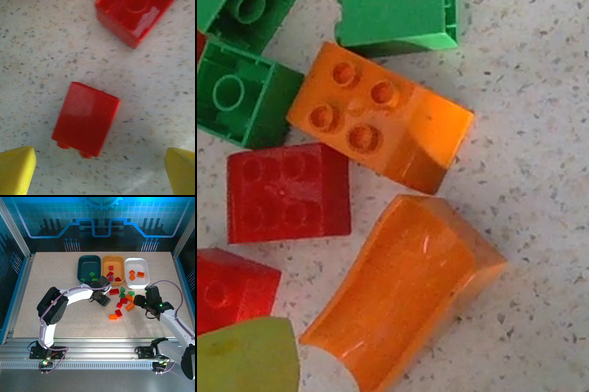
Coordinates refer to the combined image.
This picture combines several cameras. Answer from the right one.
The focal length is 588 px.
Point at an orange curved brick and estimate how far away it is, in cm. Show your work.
Pixel: (400, 295)
Edge pixels: (354, 262), (432, 336)
Size in the image = √((432 − 354)² + (336 − 262)²) = 108 px
Actual size ≈ 3.2 cm
Distance = focal length × actual size ÷ size in the image = 588 × 3.2 ÷ 108 = 17.4 cm
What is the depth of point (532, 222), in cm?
19.2
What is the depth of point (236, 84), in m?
0.210
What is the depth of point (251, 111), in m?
0.208
